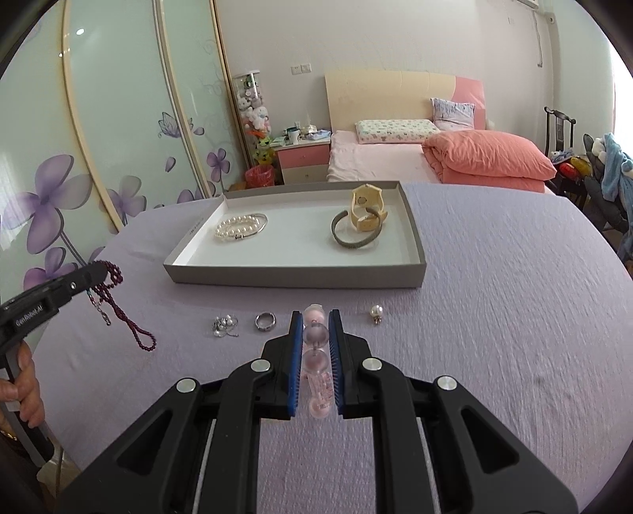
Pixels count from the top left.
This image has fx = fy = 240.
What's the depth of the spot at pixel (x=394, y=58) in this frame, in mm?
1519 millimetres

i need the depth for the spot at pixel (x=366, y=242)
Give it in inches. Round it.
12 inches

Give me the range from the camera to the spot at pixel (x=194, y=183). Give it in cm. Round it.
152 centimetres

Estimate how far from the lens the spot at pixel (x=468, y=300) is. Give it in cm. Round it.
22 centimetres

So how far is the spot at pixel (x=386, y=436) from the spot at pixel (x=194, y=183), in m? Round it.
1.80 metres

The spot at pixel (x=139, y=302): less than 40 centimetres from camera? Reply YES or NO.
YES

